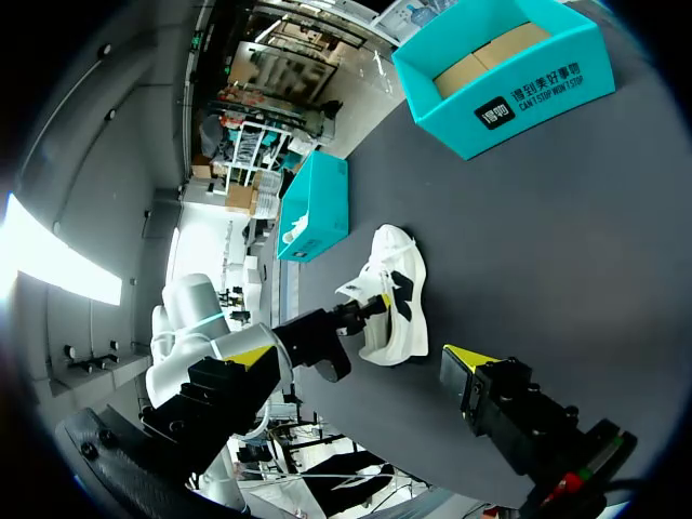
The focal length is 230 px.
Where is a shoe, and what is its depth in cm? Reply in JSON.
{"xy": [393, 275], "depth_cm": 42.2}
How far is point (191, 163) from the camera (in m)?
3.434
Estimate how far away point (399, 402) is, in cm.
43.7
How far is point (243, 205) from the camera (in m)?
2.579
